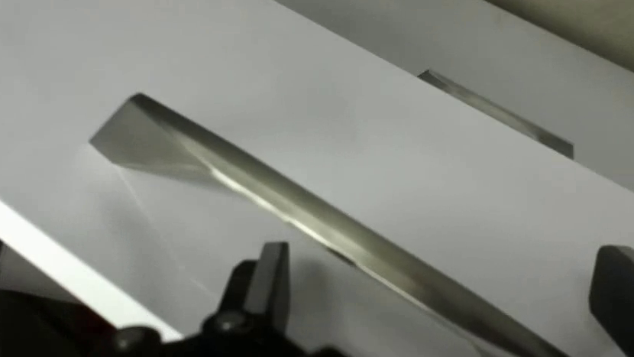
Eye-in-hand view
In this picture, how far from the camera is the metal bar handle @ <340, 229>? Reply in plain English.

The z-distance from the camera to the metal bar handle @ <340, 229> is 17.0 cm.

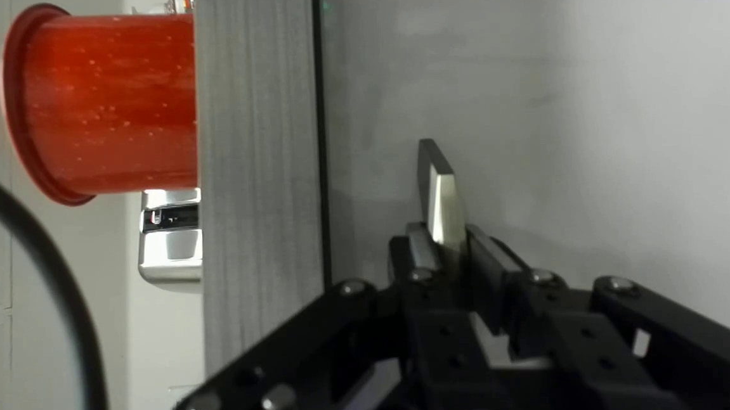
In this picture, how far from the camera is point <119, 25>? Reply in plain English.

The z-distance from the camera to point <119, 25> is 18.9 cm.

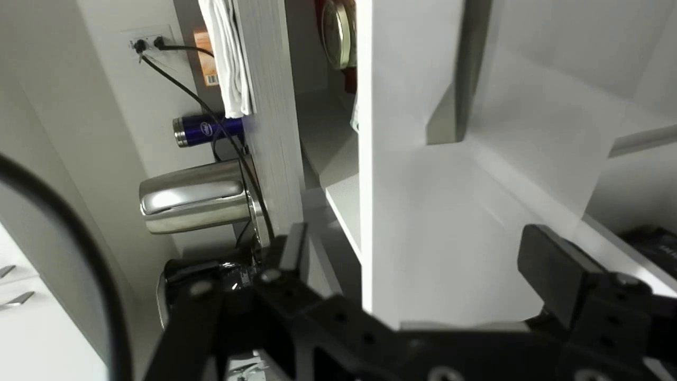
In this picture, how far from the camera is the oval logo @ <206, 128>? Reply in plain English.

The z-distance from the camera to the oval logo @ <206, 128> is 106.5 cm.

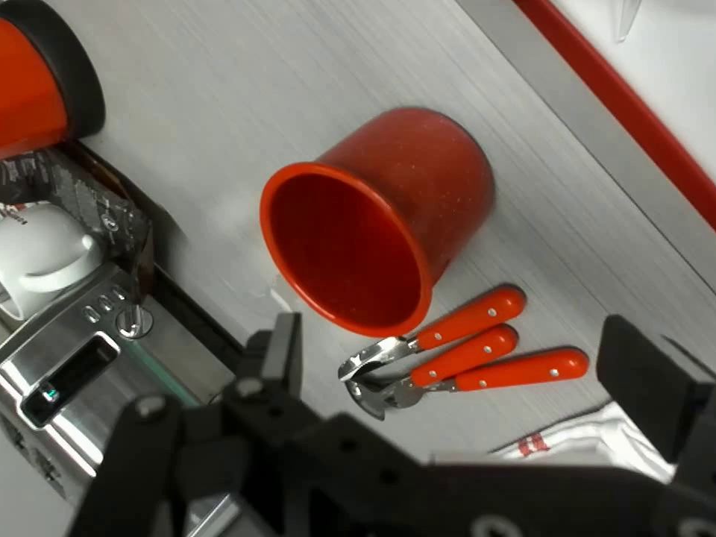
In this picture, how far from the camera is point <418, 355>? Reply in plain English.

The z-distance from the camera to point <418, 355> is 38.1 cm.

